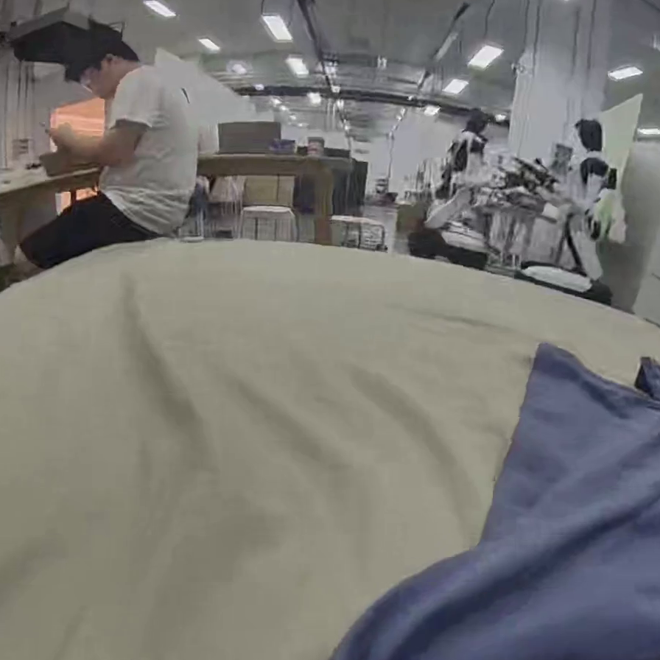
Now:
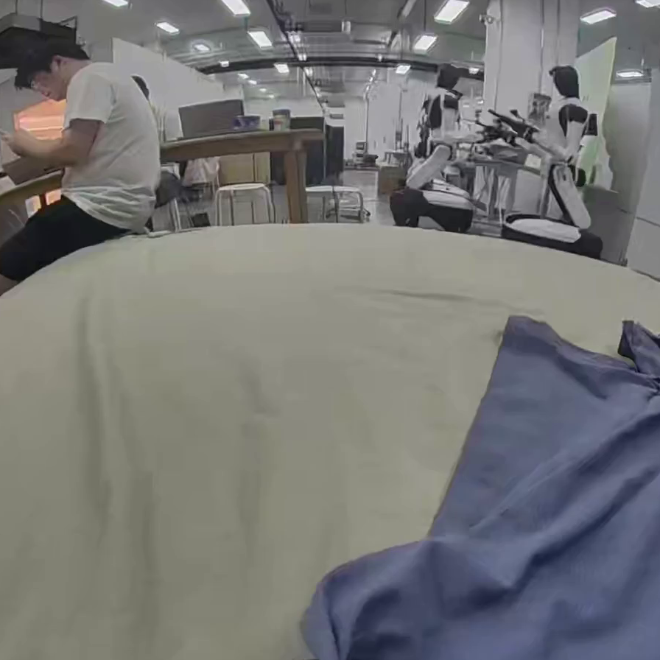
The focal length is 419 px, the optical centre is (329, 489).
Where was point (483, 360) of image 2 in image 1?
[517, 378]
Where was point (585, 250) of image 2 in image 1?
[597, 299]
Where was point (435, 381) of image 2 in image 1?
[476, 392]
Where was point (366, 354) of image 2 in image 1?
[410, 363]
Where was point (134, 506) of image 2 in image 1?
[193, 469]
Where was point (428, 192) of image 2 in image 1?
[446, 233]
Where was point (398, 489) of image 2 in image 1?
[453, 478]
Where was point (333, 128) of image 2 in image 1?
[358, 162]
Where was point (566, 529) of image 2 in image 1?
[605, 523]
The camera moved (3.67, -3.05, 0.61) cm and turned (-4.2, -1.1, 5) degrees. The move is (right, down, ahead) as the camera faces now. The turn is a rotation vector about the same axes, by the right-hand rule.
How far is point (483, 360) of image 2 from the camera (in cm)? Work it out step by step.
In image 1: (517, 378)
Lens distortion: too large to triangulate
Depth by eye ≈ 34.4 cm
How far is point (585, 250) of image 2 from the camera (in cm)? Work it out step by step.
In image 1: (597, 299)
Lens distortion: too large to triangulate
Depth by eye ≈ 220.4 cm
